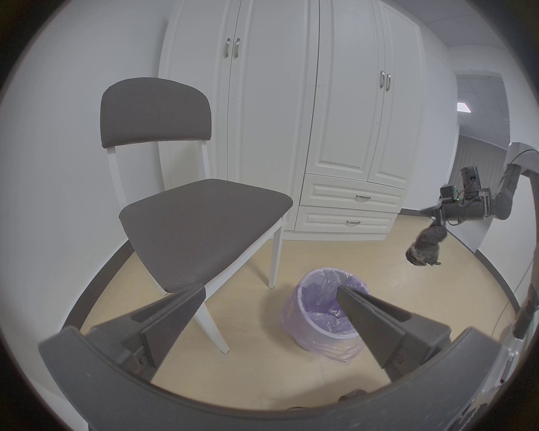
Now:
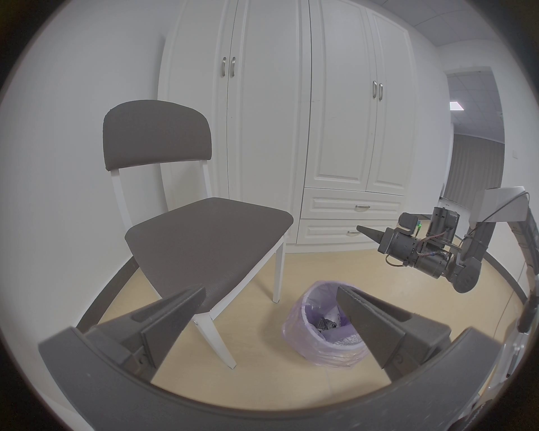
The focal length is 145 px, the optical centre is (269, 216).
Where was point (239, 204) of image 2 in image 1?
[237, 185]
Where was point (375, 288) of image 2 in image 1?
[371, 280]
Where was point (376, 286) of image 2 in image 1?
[372, 278]
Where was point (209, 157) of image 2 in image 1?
[208, 137]
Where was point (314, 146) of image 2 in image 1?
[317, 131]
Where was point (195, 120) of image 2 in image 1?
[196, 98]
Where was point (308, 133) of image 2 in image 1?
[312, 118]
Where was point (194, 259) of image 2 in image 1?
[187, 236]
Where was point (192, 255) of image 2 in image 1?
[186, 232]
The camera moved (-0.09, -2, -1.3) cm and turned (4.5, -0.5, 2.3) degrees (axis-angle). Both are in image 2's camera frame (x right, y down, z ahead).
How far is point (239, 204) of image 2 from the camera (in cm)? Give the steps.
In image 1: (237, 185)
Lens distortion: small
Corrected for the turn = (237, 185) rotated by (-4.5, 0.5, -2.3) degrees = (238, 198)
Shift in y = 198 - 204 = -6 px, too small to triangulate
Estimated depth: about 49.3 cm
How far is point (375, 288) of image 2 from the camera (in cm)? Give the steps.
In image 1: (371, 280)
Lens distortion: too large to triangulate
Estimated depth: about 64.0 cm
